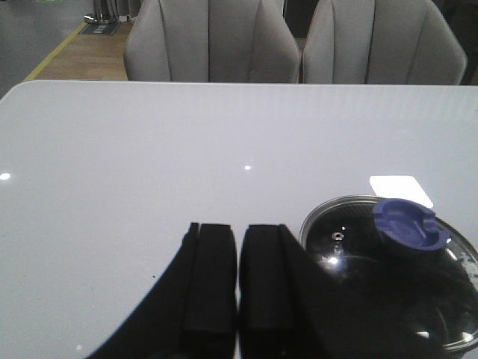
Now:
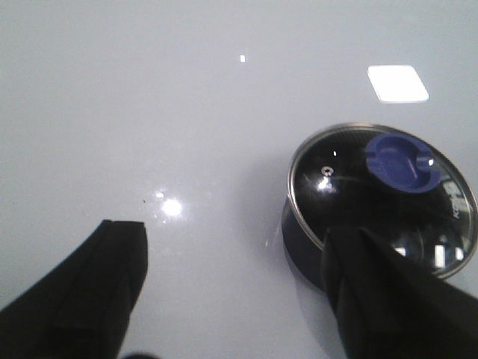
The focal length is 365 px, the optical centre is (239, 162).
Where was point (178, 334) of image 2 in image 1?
out of view
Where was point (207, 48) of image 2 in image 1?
[219, 142]
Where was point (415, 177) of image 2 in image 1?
[424, 237]
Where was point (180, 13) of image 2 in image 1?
[196, 115]
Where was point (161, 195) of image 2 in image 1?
hidden
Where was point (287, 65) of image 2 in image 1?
[293, 157]
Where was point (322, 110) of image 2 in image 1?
[328, 195]
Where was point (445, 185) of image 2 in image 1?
[456, 252]
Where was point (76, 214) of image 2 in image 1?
[84, 289]
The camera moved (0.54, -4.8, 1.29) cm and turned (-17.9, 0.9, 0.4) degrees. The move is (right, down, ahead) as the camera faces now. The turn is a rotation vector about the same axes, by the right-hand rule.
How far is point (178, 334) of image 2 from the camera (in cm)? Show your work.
In image 1: out of view, so can't triangulate
Depth by eye ≈ 34.1 cm
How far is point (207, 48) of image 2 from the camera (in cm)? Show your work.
In image 1: (219, 142)
Lens distortion: small
Corrected for the turn = (219, 142) rotated by (17.9, -0.9, -0.4) degrees = (211, 22)
Disparity in y = 22 − 48 = -26 px
Pixels from centre = 22 − 162 = -140 px
Depth = (focal length × move down − pixels from centre × move ahead) / disparity = (365 × (-4.8) − (-140) × 1.29) / (-26) = (-1752 − (-180.6)) / (-26) = -1571.4 / (-26) = 60.4 cm
